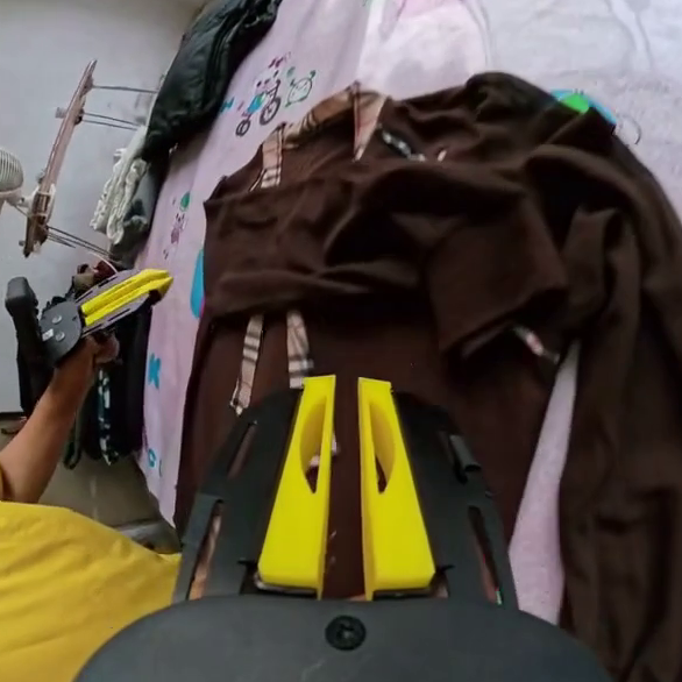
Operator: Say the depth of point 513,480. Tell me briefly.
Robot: It's 20.9 cm away.
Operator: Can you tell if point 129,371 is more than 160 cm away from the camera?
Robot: no
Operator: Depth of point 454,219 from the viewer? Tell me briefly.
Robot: That's 24.5 cm.
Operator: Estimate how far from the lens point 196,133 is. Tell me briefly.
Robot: 78.6 cm or so.
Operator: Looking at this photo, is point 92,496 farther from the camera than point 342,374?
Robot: yes
